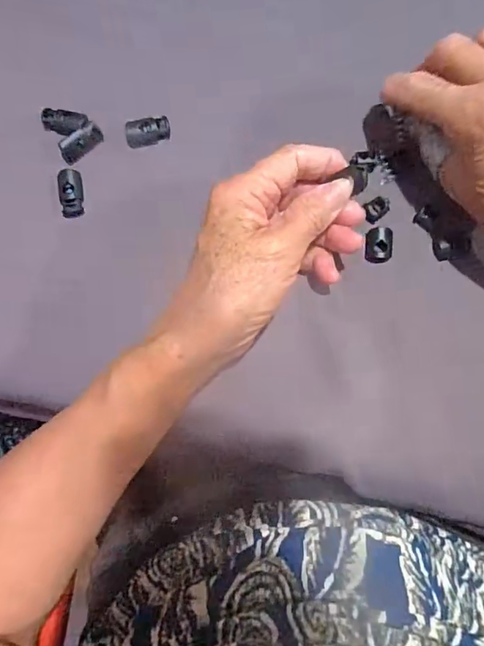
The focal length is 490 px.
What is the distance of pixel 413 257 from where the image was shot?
0.308 meters

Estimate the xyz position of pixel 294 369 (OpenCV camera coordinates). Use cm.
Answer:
(3.2, 2.9, 29.9)

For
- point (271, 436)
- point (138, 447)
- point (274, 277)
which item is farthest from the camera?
point (271, 436)

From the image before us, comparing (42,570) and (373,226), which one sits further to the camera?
(373,226)

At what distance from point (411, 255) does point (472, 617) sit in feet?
0.699

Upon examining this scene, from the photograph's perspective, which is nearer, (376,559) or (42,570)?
(42,570)

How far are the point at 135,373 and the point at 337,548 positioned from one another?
0.165m

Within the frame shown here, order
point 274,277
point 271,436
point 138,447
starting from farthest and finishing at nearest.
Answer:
1. point 271,436
2. point 138,447
3. point 274,277

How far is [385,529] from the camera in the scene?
0.300 m

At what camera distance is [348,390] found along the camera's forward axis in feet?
0.987

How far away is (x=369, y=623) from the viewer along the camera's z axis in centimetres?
25.3

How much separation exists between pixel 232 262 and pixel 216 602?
0.195 m

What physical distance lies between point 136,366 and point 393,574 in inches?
7.53

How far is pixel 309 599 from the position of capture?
26.6cm

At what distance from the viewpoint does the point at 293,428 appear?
0.966 feet

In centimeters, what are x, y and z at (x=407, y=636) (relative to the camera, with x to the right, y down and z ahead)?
(8.5, 16.2, 24.9)

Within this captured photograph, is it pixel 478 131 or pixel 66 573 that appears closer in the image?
pixel 478 131

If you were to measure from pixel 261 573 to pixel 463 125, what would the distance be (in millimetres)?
269

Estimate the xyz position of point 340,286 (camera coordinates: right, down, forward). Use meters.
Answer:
(0.062, -0.023, 0.306)

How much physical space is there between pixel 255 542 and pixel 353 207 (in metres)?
0.213

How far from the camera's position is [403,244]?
0.308 metres

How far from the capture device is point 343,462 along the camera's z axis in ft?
0.957

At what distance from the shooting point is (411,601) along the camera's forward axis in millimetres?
265
